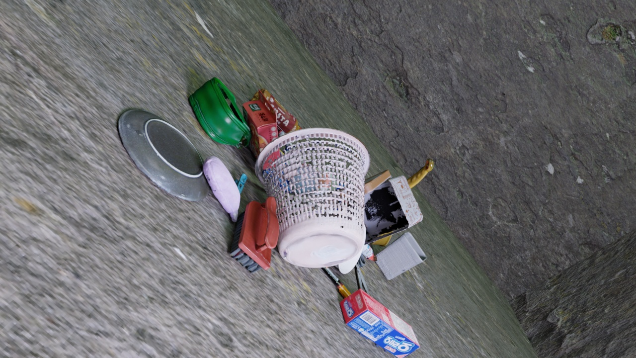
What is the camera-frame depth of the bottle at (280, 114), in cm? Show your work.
Edges: (258, 90), (291, 132)
Actual span across the view ≈ 14.7 cm
Span in the image = sqrt((291 - 258)^2 + (132 - 90)^2) = 53 px
Focal length ≈ 460 px
Depth = focal length * actual span / span in the image = 460 * 14.7 / 53 = 127.6 cm
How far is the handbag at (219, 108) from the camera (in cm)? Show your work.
Edges: (207, 81), (240, 147)
Actual span across the view ≈ 15.2 cm
Span in the image = sqrt((240 - 207)^2 + (147 - 81)^2) = 74 px
Depth = focal length * actual span / span in the image = 460 * 15.2 / 74 = 94.5 cm
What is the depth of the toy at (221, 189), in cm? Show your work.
Edges: (206, 158), (236, 220)
Actual span across the view ≈ 11.2 cm
Span in the image = sqrt((236 - 206)^2 + (220 - 158)^2) = 69 px
Depth = focal length * actual span / span in the image = 460 * 11.2 / 69 = 74.7 cm
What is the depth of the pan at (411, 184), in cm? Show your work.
Edges: (429, 158), (377, 245)
Actual span across the view ≈ 27.3 cm
Span in the image = sqrt((429 - 377)^2 + (245 - 158)^2) = 101 px
Depth = focal length * actual span / span in the image = 460 * 27.3 / 101 = 124.3 cm
